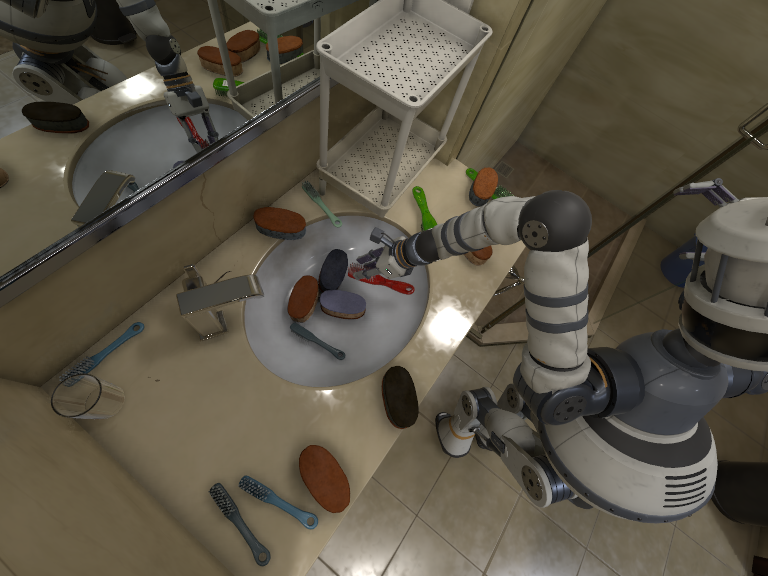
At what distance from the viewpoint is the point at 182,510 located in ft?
1.94

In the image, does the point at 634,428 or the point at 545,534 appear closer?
the point at 634,428

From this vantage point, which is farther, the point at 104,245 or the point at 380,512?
the point at 380,512

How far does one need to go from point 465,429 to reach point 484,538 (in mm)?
490

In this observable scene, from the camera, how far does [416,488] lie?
54.47 inches

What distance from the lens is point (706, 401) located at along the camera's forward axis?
0.57 meters

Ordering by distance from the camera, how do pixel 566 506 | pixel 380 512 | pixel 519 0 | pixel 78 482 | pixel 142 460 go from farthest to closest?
pixel 566 506, pixel 380 512, pixel 519 0, pixel 142 460, pixel 78 482

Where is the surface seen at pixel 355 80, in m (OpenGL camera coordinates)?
(-0.047, 0.345, -0.585)

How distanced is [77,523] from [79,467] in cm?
13.4

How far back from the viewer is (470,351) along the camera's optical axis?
1664 millimetres

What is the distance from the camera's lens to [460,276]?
0.88 meters

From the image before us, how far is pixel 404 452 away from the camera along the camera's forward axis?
56.32 inches

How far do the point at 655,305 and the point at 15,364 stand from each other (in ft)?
8.31

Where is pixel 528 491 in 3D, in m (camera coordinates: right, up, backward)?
(0.355, -0.500, -0.865)

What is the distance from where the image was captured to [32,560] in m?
0.31

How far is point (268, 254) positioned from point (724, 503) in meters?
2.13

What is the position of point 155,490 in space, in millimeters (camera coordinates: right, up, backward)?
(-387, -343, -596)

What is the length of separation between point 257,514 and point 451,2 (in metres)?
1.04

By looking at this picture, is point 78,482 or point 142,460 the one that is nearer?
point 78,482

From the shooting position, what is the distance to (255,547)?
0.58 m

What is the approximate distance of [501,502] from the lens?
1415 millimetres

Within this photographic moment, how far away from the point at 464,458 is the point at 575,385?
42.61 inches

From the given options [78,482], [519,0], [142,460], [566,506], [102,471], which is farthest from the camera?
[566,506]
